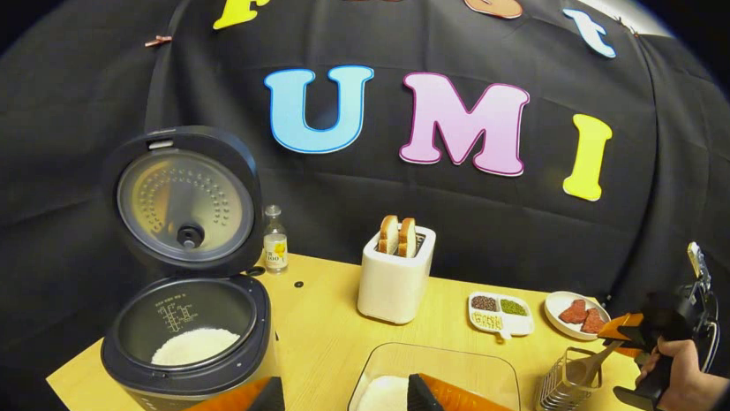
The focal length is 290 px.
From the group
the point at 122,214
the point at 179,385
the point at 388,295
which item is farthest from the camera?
the point at 388,295

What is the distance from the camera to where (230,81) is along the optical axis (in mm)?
820

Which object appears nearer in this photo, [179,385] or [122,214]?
[179,385]

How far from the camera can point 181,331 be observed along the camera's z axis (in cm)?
35.9

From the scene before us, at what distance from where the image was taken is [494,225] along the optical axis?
0.760 meters

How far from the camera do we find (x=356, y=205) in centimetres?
82.6

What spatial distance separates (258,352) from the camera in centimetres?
25.7

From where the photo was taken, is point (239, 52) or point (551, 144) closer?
point (551, 144)

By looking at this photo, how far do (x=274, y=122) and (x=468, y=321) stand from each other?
823 millimetres

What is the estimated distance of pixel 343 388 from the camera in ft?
1.167

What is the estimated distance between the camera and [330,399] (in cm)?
32.9

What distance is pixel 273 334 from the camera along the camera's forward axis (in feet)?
1.104

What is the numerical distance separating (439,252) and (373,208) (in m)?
0.243

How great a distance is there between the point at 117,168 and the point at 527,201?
914 millimetres

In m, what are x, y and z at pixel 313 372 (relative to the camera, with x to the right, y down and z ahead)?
(-0.083, 0.311, 0.386)

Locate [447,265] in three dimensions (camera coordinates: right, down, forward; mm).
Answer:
(253, 198, 807)

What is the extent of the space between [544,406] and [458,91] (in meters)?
0.835
